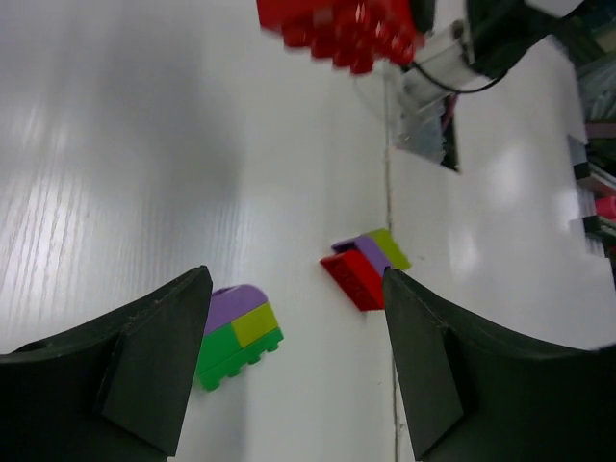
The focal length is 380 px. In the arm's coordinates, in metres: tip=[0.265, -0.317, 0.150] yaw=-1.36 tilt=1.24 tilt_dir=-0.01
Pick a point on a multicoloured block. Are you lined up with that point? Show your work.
Multicoloured block: at (362, 257)
Where the gripper would land if it went straight down: (194, 310)
Offset right in the picture ≈ 0.132 m
Offset up in the picture ≈ 0.048 m
Picture right, in the arm's axes = (cos(yaw), sin(yaw)) = (cos(-1.36), sin(-1.36)) = (0.209, -0.978)
Picture up, in the arm's axes = (-sin(yaw), cos(yaw)) = (0.978, 0.209)
Move = offset right · picture right + offset up · picture up = 0.132 · (0.209, -0.978) + 0.048 · (0.978, 0.209) = (0.075, -0.119) m
New position = tip + move = (0.265, -0.317) + (0.075, -0.119) = (0.340, -0.436) m
Length of the move = √(0.075² + (-0.119)²) = 0.141 m
Lined up (within 0.02 m)? 0.141 ≥ 0.02, so no
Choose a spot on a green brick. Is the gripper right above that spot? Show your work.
Green brick: at (210, 377)
Where the gripper would land if it went straight down: (194, 310)
Offset right in the picture ≈ 0.006 m
Offset up in the picture ≈ -0.043 m
Picture right, in the arm's axes = (cos(yaw), sin(yaw)) = (cos(-1.36), sin(-1.36)) = (0.209, -0.978)
Picture up, in the arm's axes = (-sin(yaw), cos(yaw)) = (0.978, 0.209)
Move = offset right · picture right + offset up · picture up = 0.006 · (0.209, -0.978) + (-0.043) · (0.978, 0.209) = (-0.041, -0.015) m
New position = tip + move = (0.265, -0.317) + (-0.041, -0.015) = (0.224, -0.332) m
Length of the move = √((-0.041)² + (-0.015)²) = 0.044 m
Lined up (within 0.02 m)? 0.044 ≥ 0.02, so no
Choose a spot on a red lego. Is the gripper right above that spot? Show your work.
Red lego: at (353, 33)
Where the gripper would land if it went straight down: (194, 310)
Offset right in the picture ≈ -0.017 m, after correcting for the viewing angle (in raw pixels, the point is right of the landing spot)
Offset up in the picture ≈ 0.060 m
Picture right, in the arm's axes = (cos(yaw), sin(yaw)) = (cos(-1.36), sin(-1.36)) = (0.209, -0.978)
Picture up, in the arm's axes = (-sin(yaw), cos(yaw)) = (0.978, 0.209)
Move = offset right · picture right + offset up · picture up = -0.017 · (0.209, -0.978) + 0.060 · (0.978, 0.209) = (0.055, 0.029) m
New position = tip + move = (0.265, -0.317) + (0.055, 0.029) = (0.320, -0.288) m
Length of the move = √(0.055² + 0.029²) = 0.062 m
Lined up (within 0.02 m)? 0.062 ≥ 0.02, so no
